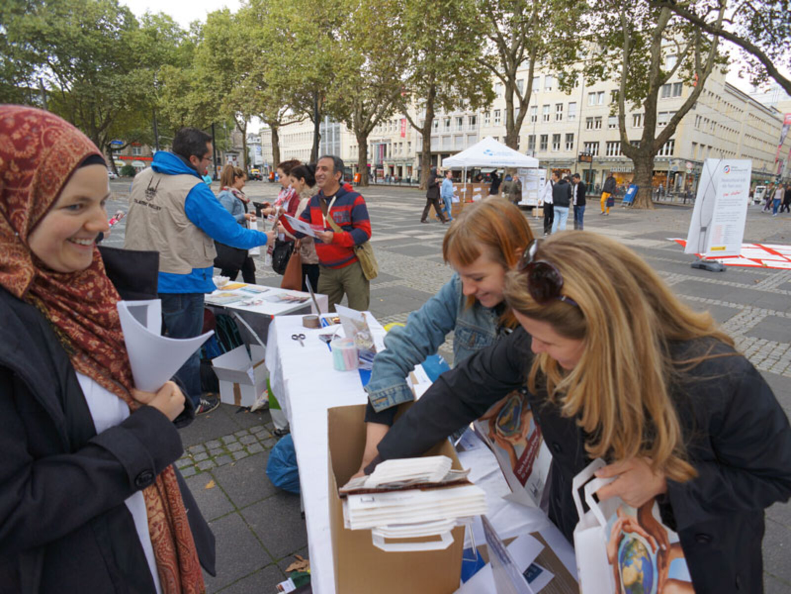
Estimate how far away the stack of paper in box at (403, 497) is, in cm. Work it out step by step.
Endpoints: (342, 506), (485, 493)
True span ≈ 27.6 cm
Span in pixels = √((485 - 342)² + (506 - 493)²) = 144 px
Focal length ≈ 450 px
Distance = focal length · true span / span in pixels = 450 · 27.6 / 144 = 86.2 cm
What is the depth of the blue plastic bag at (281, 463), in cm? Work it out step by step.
Endpoints: (286, 433), (297, 495)
True span ≈ 35.7 cm
Span in pixels = √((297 - 286)² + (495 - 433)²) = 63 px
Distance = focal length · true span / span in pixels = 450 · 35.7 / 63 = 255.0 cm
